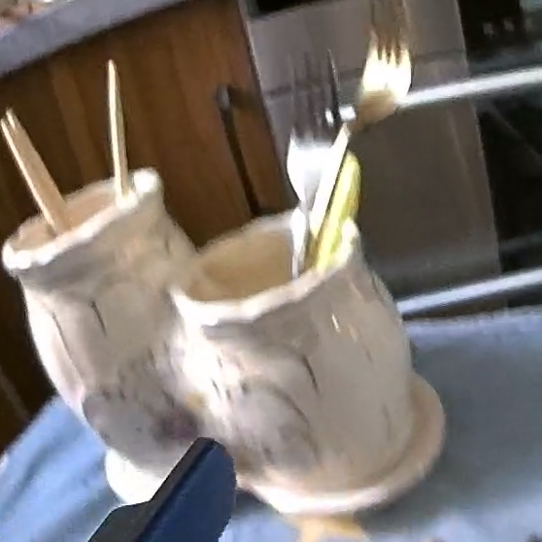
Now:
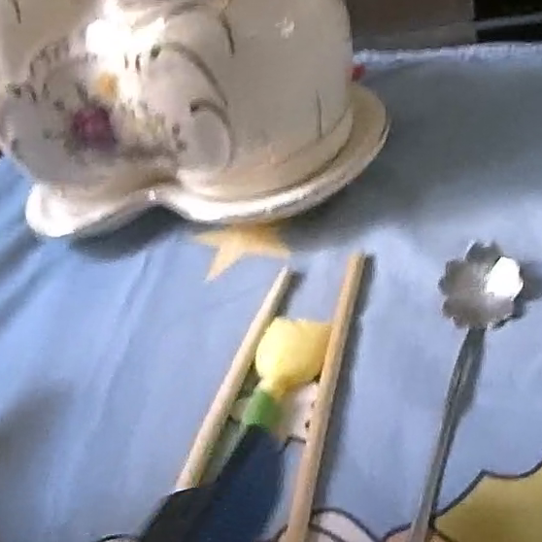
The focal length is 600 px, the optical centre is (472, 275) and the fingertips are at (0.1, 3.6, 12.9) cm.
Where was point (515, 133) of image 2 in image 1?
out of view
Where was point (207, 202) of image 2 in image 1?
[290, 493]
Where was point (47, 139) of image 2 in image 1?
[136, 432]
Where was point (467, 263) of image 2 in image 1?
out of view
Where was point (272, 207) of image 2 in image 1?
[353, 504]
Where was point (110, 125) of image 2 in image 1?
[197, 429]
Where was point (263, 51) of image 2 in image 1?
[340, 383]
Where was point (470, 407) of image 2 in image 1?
out of view
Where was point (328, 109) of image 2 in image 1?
[396, 417]
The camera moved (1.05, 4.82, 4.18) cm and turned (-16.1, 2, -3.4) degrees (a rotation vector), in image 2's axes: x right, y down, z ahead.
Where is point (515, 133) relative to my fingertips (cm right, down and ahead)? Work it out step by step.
Same point in image 1: out of view, so can't triangulate
Depth by eye ~ 25.3 cm
Right of the camera = (x - centre x) * depth / focal length = (515 - 472) * 25.3 / 600 = 1.8 cm
Down from the camera = (y - centre y) * depth / focal length = (133 - 275) * 25.3 / 600 = -6.0 cm
Offset = (right, down, depth) - fingertips = (1.8, -6.0, 25.3) - (0.1, 3.6, 12.9) = (1.7, -9.6, 12.4) cm
Between the fingers? no
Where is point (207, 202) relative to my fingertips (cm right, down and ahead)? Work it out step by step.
Same point in image 1: (290, 493)
Lens distortion: too large to triangulate
Depth by eye ~ 21.2 cm
Right of the camera ~ -10.1 cm
Down from the camera ~ -2.8 cm
Offset = (right, down, depth) - fingertips = (-10.1, -2.8, 21.2) - (0.1, 3.6, 12.9) = (-10.2, -6.4, 8.3) cm
Between the fingers? no
